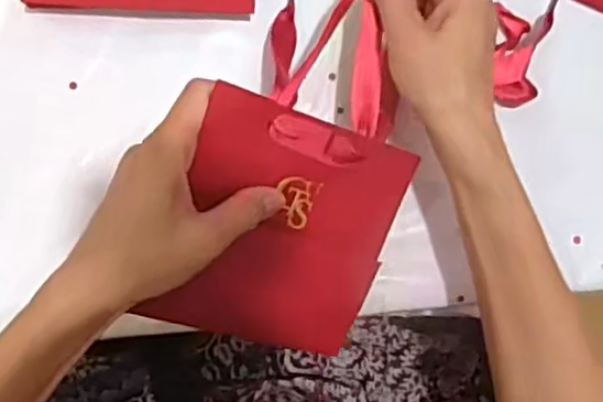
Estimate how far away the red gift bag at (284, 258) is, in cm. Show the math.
Endpoints: (317, 120), (237, 338)
Actual size ≈ 13.5 cm
Apparent size = √((317 - 237)² + (338 - 120)²) = 232 px
Focal length ≈ 690 px
Depth = focal length · actual size / apparent size = 690 · 13.5 / 232 = 40.2 cm
